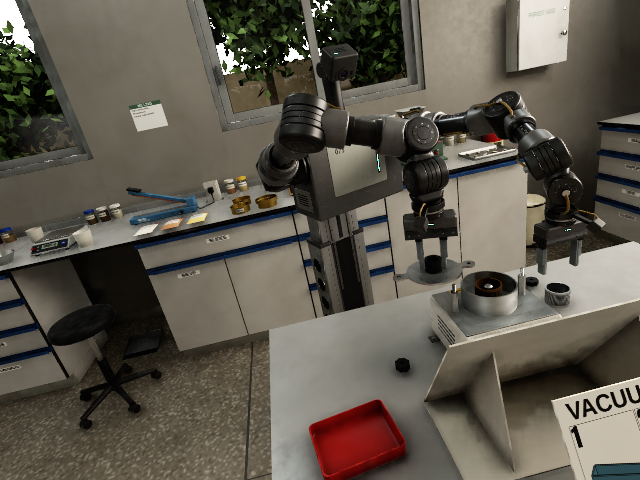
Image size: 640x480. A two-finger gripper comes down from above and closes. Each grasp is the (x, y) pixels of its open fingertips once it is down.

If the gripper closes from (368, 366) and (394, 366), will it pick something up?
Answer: No

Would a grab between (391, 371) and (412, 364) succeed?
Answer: Yes

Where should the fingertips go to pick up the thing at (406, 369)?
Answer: [[391, 369], [414, 367]]

